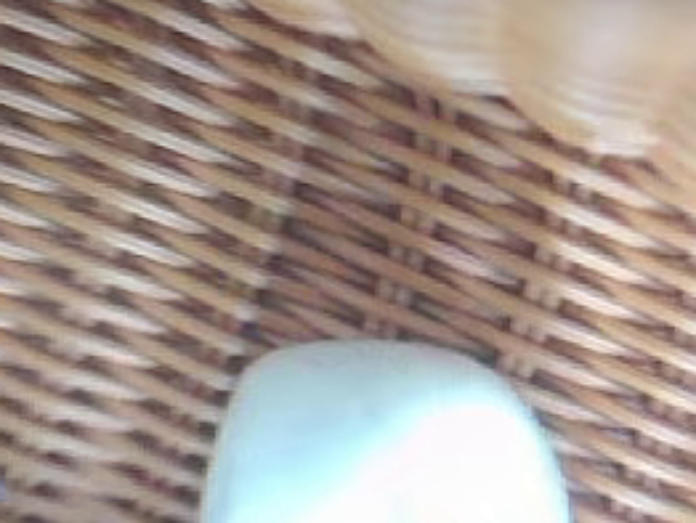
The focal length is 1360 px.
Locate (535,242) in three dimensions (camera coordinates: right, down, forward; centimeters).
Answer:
(2.6, -0.3, 19.2)

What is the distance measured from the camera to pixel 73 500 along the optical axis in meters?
0.204

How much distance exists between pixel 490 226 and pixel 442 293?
0.012 metres

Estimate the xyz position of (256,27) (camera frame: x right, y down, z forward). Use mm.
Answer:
(-13, -32, 190)

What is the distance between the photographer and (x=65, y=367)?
200mm

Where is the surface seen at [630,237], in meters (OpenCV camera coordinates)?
(0.039, -0.003, 0.190)

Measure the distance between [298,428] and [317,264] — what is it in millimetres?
34

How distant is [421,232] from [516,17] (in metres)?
0.045

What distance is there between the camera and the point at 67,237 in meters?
0.198

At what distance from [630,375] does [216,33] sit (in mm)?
75

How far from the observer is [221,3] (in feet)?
0.625

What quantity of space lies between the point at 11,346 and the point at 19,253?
0.046 ft

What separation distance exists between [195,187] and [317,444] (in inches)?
1.88

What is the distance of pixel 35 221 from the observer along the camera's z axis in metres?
0.197

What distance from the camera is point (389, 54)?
185 millimetres

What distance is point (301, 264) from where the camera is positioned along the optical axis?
19.5 centimetres

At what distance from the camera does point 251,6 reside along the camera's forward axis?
0.624 ft

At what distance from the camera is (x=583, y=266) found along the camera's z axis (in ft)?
0.631
